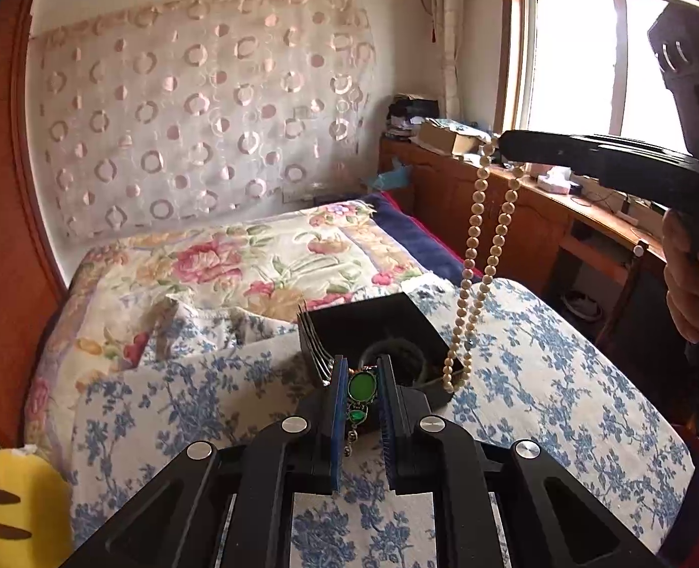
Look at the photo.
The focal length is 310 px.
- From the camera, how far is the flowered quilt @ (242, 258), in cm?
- 107.6 cm.
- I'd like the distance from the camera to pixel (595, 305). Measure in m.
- 1.296 m.
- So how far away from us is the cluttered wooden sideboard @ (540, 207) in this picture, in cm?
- 118.5 cm.
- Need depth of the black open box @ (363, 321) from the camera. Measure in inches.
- 13.6 in.
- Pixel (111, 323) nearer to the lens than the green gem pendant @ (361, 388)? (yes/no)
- No.
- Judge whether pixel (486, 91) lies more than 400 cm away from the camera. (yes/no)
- No.
